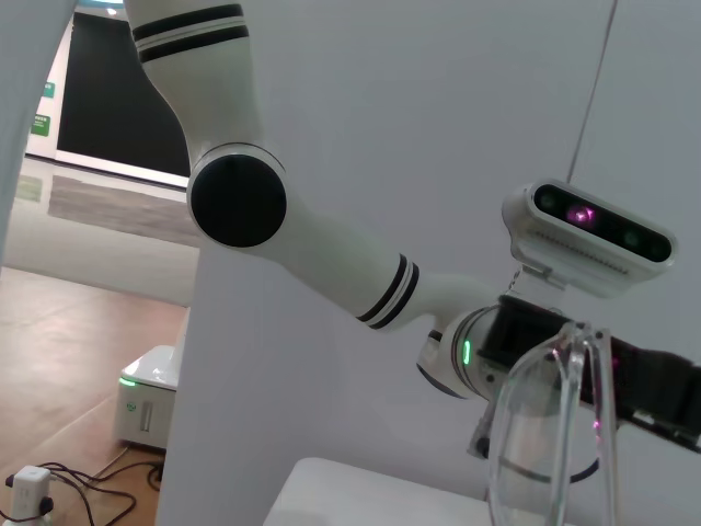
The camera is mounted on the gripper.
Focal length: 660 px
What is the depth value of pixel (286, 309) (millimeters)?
Approximately 775 mm.
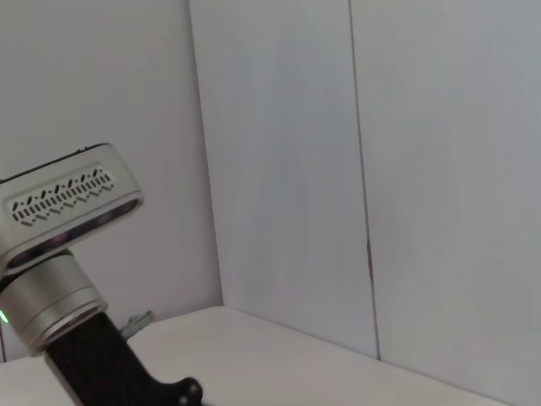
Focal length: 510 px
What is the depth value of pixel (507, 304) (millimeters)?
Approximately 502 mm.
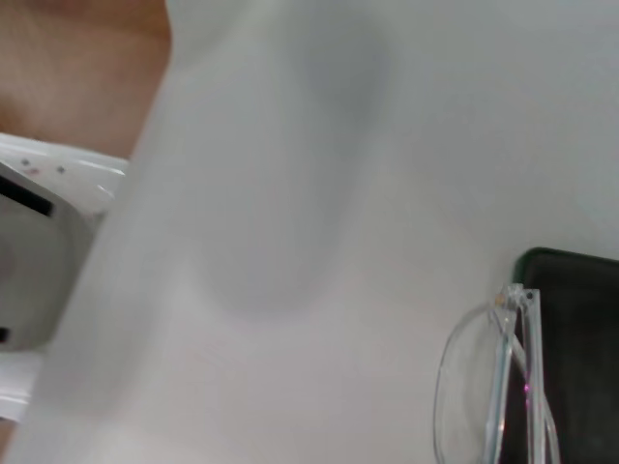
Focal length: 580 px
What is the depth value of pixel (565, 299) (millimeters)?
Approximately 277 mm.
